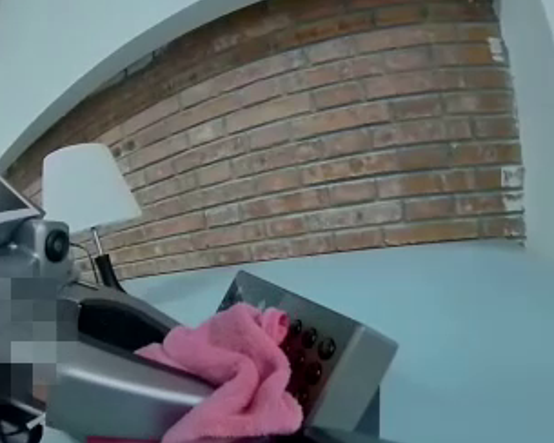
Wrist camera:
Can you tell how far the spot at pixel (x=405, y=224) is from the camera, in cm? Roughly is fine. Roughly 61 centimetres
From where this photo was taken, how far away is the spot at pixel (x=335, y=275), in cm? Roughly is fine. Roughly 51 centimetres
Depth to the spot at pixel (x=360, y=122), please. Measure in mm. Roughly 623 millimetres
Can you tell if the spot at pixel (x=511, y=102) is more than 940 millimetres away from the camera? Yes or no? No
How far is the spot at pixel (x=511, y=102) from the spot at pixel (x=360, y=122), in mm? Roughly 352 millimetres
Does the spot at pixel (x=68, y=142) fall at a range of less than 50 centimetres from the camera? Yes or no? No
